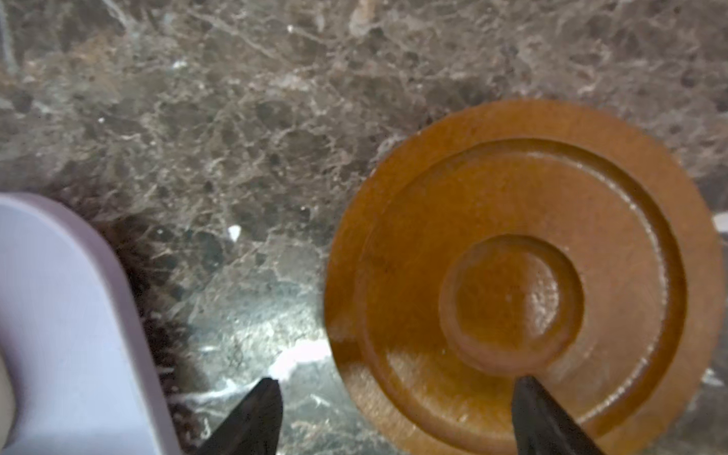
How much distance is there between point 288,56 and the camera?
10.0 cm

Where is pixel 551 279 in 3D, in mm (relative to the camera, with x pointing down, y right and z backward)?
(14, 55, -98)

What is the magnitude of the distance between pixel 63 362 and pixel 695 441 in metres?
0.219

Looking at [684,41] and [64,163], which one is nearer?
[684,41]

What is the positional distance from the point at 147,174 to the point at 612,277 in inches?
5.68

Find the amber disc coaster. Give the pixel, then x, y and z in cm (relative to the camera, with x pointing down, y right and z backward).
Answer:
(523, 291), at (1.8, 4.8, -10.0)

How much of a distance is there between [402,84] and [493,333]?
0.075 metres

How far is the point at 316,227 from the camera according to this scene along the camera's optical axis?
0.369 ft

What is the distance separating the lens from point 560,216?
0.294ft

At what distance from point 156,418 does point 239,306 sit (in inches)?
1.67

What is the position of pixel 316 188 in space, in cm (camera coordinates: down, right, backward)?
(-1.2, -1.5, -10.9)

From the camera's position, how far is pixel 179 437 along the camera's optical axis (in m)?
0.143

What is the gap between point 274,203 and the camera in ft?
0.369

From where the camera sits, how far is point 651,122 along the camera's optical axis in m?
0.087

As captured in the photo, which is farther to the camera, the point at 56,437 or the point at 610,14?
the point at 56,437

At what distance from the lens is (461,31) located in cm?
9.0

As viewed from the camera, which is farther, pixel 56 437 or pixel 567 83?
pixel 56 437

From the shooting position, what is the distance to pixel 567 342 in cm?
10.0
